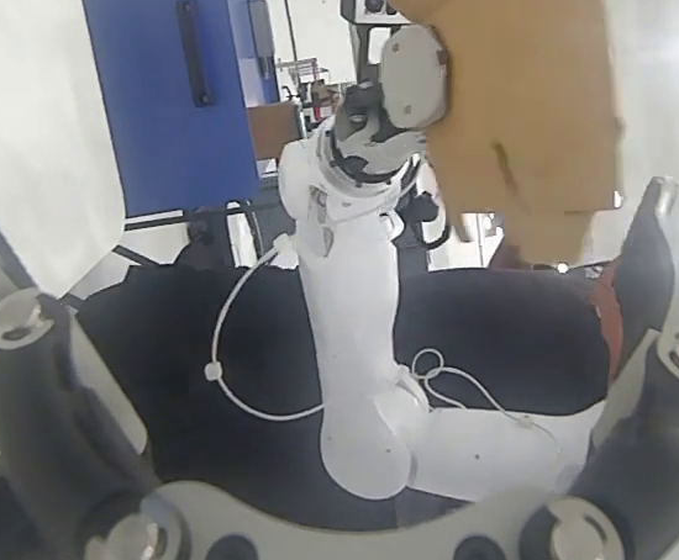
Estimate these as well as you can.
Input: How far is it from pixel [464, 21] over to the carton @ [535, 62]? I need it in inches.
Output: 2.2 inches
Input: Tell me the distance from the viewpoint to the carton @ [535, 62]. I need it in inches.
Output: 9.3 inches
Input: Is pixel [96, 255] set back farther from the camera than pixel [91, 379]?
Output: yes
Input: Nearer to camera: pixel [614, 517], or pixel [464, 21]?
Output: pixel [614, 517]
Input: Checking: how far is pixel [225, 126] from my camera right now? I need it in inches.
Output: 30.0 inches
Input: Tell me the distance between the camera and pixel [604, 457]. I need it in inches.
Output: 2.9 inches
